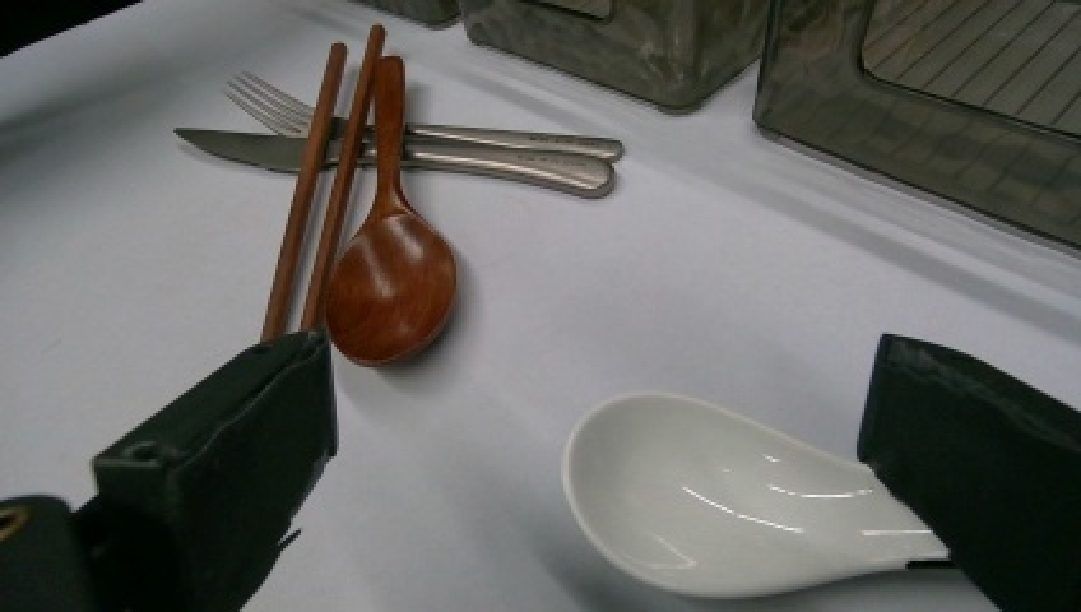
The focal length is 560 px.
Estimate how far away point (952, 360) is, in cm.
7.0
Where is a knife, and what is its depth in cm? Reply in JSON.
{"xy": [572, 172], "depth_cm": 20.6}
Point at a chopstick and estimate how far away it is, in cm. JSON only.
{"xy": [376, 34], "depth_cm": 29.1}
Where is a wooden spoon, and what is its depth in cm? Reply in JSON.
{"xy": [391, 289], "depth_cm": 16.8}
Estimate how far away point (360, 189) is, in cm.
22.9
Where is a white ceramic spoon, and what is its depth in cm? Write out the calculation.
Pixel: (722, 511)
Edges: (563, 455), (902, 568)
Span in pixels = √((902 − 563)² + (568 − 455)²) = 357 px
Physical span ≈ 6.9 cm
Distance = focal length × physical span ÷ span in pixels = 560 × 6.9 ÷ 357 = 10.8 cm
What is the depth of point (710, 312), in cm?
15.9
